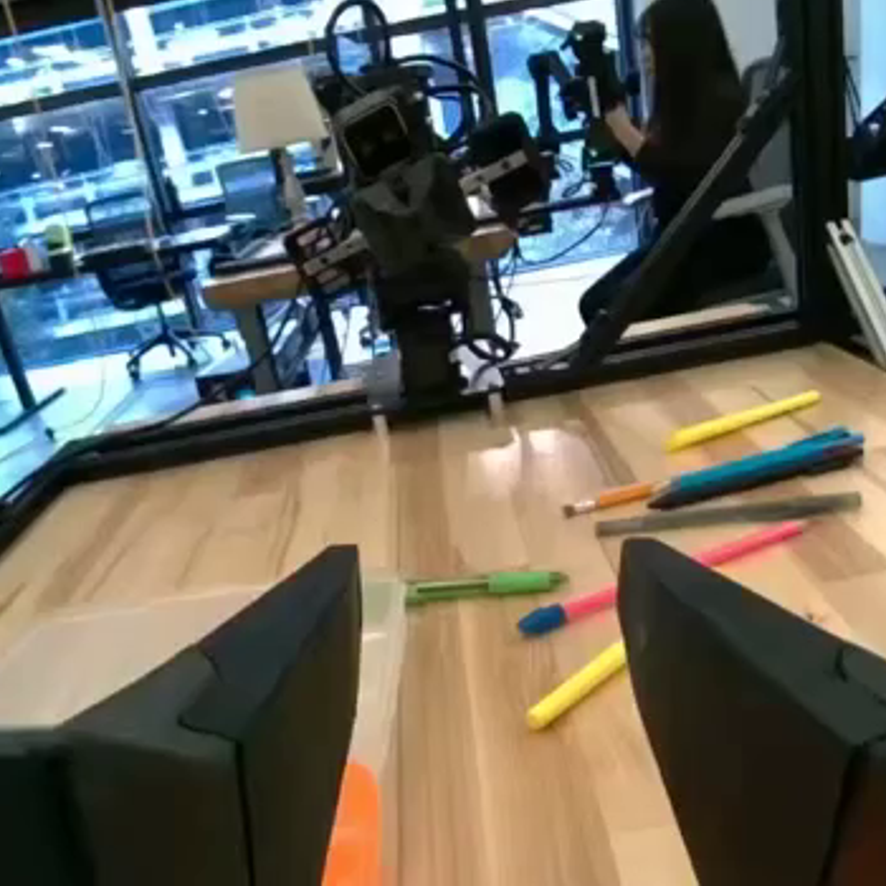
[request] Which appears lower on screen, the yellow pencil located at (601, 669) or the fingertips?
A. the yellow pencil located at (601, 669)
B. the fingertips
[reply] A. the yellow pencil located at (601, 669)
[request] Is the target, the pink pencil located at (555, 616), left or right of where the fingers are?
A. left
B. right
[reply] B. right
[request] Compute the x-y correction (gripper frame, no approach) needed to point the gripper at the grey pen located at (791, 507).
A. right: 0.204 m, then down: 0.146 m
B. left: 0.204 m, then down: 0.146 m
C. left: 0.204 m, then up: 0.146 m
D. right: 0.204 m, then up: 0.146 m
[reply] A. right: 0.204 m, then down: 0.146 m
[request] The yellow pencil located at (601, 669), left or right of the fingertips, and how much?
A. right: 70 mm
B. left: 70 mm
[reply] A. right: 70 mm
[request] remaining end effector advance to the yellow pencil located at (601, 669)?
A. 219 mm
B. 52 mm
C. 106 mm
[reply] A. 219 mm
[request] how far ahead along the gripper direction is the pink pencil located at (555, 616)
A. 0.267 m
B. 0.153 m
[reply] A. 0.267 m
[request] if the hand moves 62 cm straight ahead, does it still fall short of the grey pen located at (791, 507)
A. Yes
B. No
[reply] B. No
